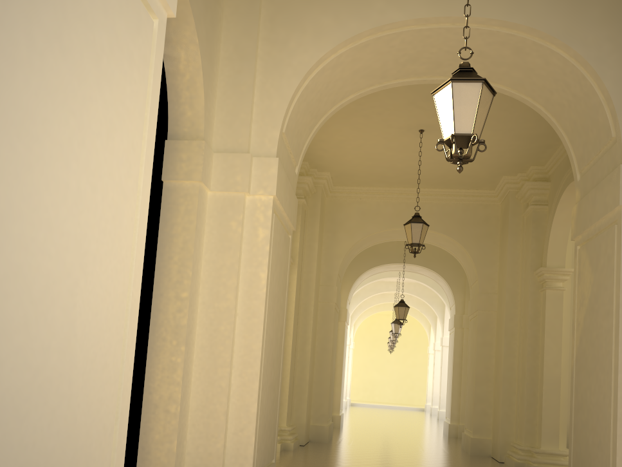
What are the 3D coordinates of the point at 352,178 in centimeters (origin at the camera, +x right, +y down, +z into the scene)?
(104, -133, 1442)

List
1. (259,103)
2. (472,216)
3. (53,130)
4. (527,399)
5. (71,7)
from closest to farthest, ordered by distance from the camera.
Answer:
(53,130)
(71,7)
(259,103)
(527,399)
(472,216)

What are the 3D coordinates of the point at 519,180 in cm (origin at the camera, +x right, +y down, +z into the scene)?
(484, -119, 1345)

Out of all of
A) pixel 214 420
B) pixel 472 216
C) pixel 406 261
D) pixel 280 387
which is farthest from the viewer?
pixel 406 261

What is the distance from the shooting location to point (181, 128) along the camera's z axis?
244 inches

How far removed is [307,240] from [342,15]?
25.1 feet

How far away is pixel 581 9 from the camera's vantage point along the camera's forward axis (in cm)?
642

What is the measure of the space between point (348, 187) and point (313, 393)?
539 centimetres

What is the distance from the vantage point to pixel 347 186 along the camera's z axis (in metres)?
15.0

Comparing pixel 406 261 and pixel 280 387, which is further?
pixel 406 261

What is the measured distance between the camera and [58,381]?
2189 millimetres

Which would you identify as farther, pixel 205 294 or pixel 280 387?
pixel 280 387

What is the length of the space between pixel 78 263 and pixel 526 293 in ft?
38.5

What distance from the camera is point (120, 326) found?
107 inches

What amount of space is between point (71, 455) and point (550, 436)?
438 inches

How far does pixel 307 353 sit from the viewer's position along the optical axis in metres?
13.2

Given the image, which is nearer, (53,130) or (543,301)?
(53,130)

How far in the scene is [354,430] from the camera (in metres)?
17.4

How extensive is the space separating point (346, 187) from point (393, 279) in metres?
13.3

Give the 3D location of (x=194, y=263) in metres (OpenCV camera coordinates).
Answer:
(-1.21, 0.32, 5.88)

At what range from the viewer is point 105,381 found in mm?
2571

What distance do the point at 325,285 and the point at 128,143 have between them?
12.0 metres

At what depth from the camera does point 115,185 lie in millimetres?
2705
